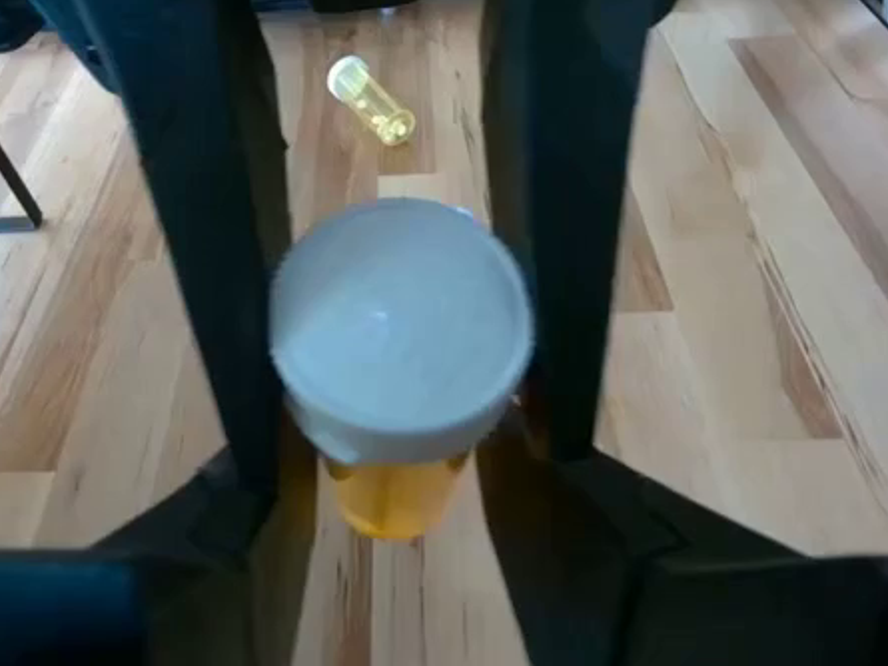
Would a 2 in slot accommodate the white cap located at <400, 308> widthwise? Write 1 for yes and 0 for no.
1

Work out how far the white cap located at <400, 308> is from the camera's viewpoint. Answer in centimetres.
6.8 cm.

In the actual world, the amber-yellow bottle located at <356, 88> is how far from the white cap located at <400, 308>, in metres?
0.349 m.

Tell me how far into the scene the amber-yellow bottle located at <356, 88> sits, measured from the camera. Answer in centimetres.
39.0 cm.

